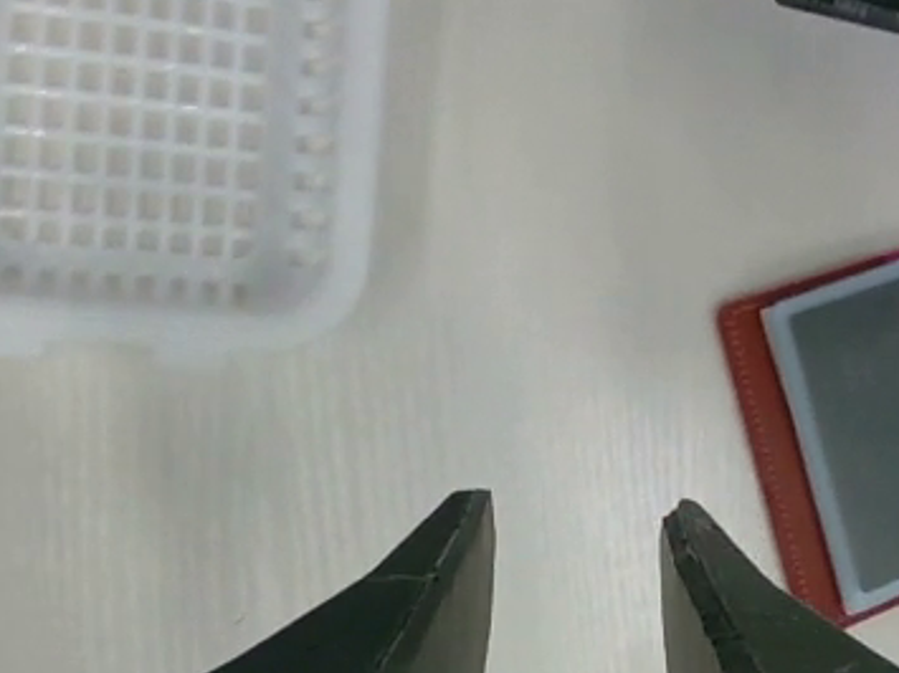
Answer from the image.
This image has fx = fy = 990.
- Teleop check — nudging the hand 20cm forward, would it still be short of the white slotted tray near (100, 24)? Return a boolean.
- False
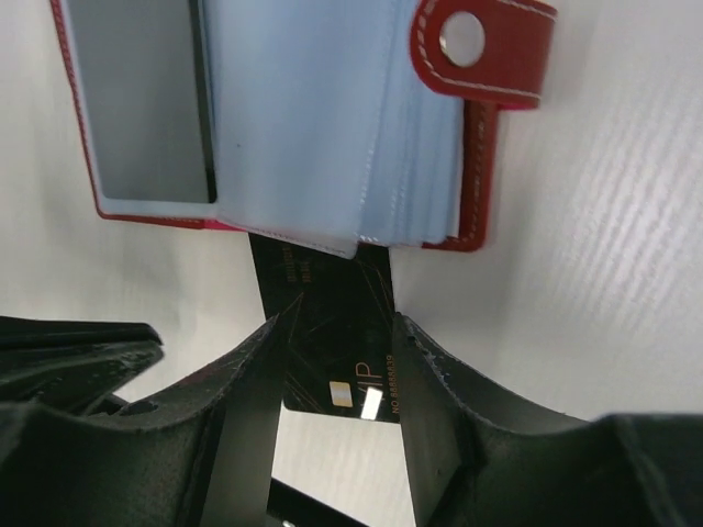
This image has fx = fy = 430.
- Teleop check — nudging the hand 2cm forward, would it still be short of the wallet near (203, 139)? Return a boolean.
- True
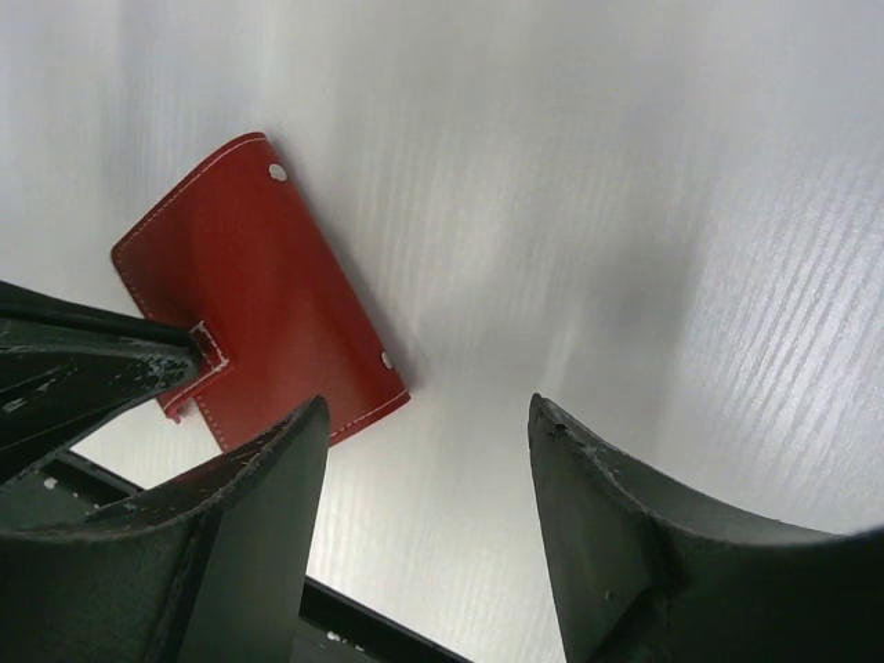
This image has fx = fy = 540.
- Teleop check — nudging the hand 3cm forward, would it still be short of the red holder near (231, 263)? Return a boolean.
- True
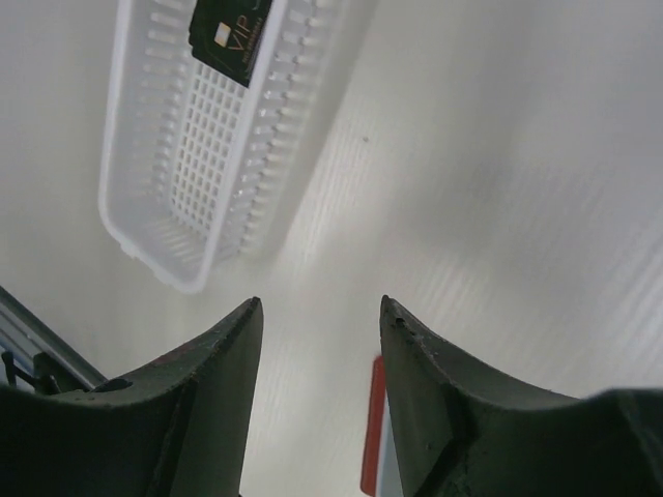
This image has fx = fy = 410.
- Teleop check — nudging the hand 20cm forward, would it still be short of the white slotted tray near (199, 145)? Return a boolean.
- False
